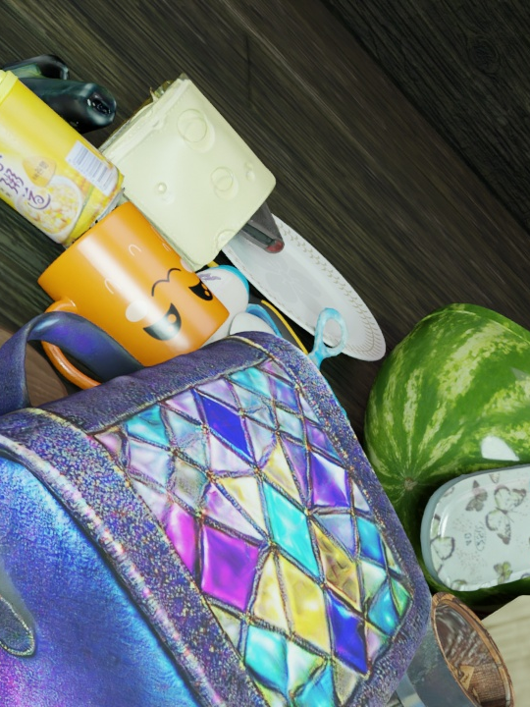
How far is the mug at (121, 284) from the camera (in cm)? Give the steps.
Endpoints: (55, 367), (180, 256)
Real span ≈ 10.4 cm
Span in the image = √((180 - 55)² + (367 - 256)²) = 167 px
Focal length ≈ 900 px
Distance = focal length · real span / span in the image = 900 · 10.4 / 167 = 56.0 cm
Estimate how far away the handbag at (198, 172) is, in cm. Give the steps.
Endpoints: (134, 114), (243, 228)
Real span ≈ 12.3 cm
Span in the image = √((243 - 134)² + (228 - 114)²) = 158 px
Distance = focal length · real span / span in the image = 900 · 12.3 / 158 = 70.1 cm
